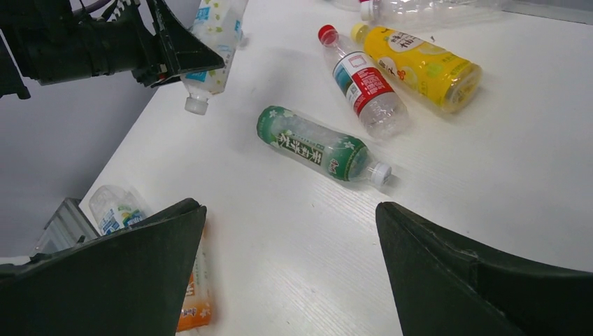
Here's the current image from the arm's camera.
How far off is the bottle at (377, 105) from the hand's fingertips? Report lengths in cm. Digits only. -> 30.1
Fingertips to the red cap at (328, 28), what's the distance? Report lengths in cm. Digits only. -> 44.7
